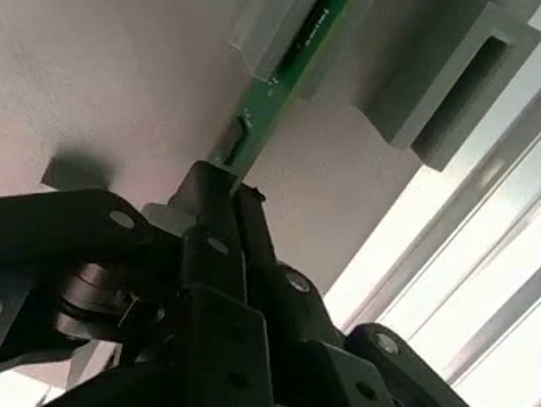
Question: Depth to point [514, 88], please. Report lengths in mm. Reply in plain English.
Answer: Measured from the camera, point [514, 88] is 179 millimetres away.

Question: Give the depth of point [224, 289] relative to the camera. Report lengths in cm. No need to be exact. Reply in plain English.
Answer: The camera sees point [224, 289] at a depth of 11 centimetres.

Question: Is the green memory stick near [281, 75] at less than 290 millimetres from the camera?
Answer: Yes.

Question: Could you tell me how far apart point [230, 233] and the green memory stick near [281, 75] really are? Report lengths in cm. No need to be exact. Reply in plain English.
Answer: A straight line from point [230, 233] to the green memory stick near [281, 75] would be 4 centimetres long.

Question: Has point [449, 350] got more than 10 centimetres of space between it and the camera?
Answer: Yes.

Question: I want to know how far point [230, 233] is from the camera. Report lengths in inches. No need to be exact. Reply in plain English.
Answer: In this image, the depth of point [230, 233] is roughly 5 inches.

